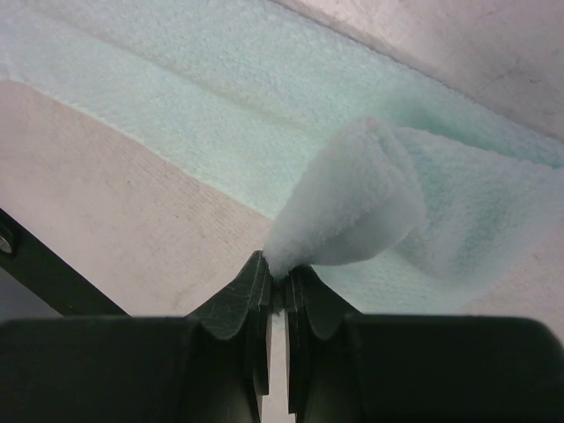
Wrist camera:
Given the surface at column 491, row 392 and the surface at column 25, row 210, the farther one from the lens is the surface at column 25, row 210.
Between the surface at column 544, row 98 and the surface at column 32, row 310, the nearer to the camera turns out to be the surface at column 544, row 98.
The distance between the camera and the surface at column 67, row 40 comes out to 21.2 cm.
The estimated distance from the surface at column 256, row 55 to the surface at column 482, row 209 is 13.2 cm.
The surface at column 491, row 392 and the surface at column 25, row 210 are 42.5 cm apart.
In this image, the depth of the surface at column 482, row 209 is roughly 16.3 cm.
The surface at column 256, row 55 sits 17.1 cm from the camera.
